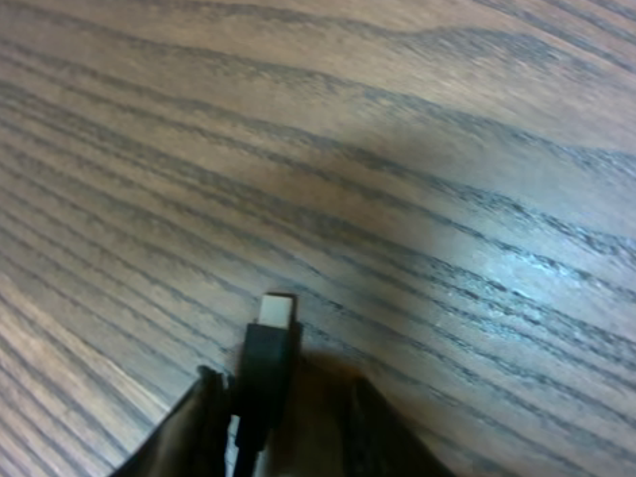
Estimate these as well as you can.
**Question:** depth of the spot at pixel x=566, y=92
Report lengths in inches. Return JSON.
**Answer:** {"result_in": 3.8}

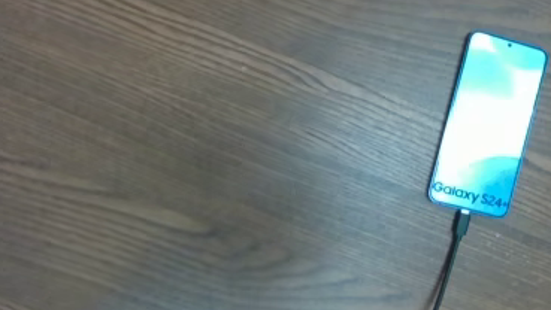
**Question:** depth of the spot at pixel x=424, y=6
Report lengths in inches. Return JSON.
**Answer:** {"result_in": 16.7}

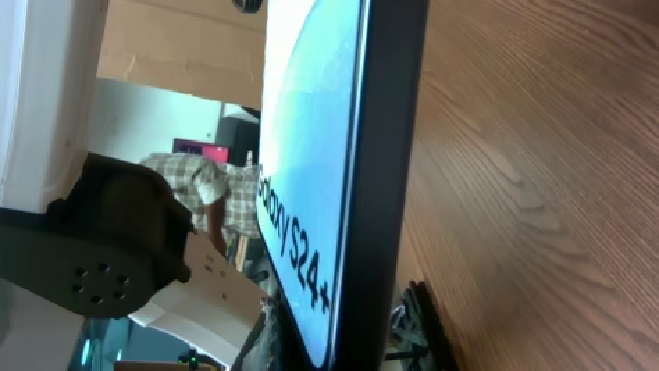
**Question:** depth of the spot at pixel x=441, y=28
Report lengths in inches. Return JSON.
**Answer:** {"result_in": 25.1}

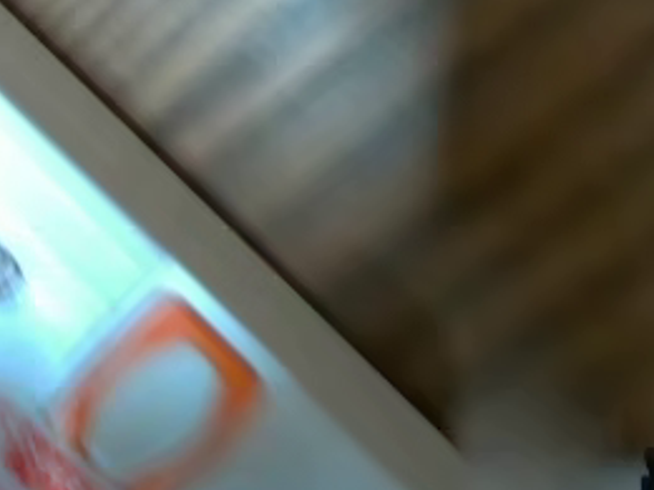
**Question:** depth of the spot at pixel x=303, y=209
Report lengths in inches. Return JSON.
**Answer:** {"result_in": 4.2}

